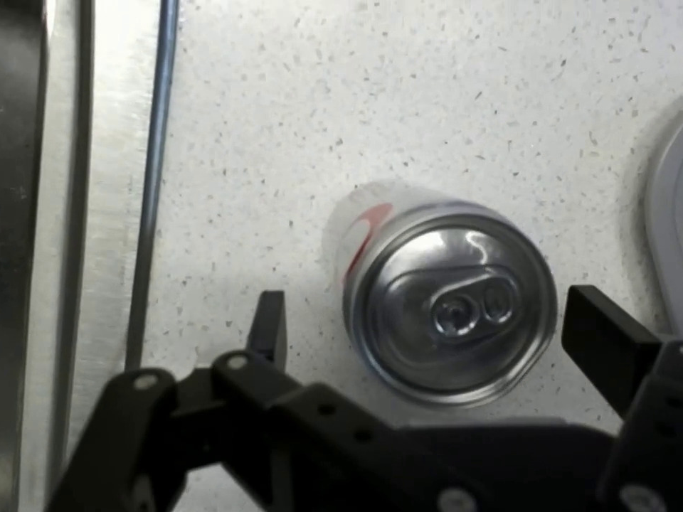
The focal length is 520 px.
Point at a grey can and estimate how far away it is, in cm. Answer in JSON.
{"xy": [445, 278], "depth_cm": 13.5}
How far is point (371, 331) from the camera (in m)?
0.138
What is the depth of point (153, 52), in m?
0.212
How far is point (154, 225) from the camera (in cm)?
22.8
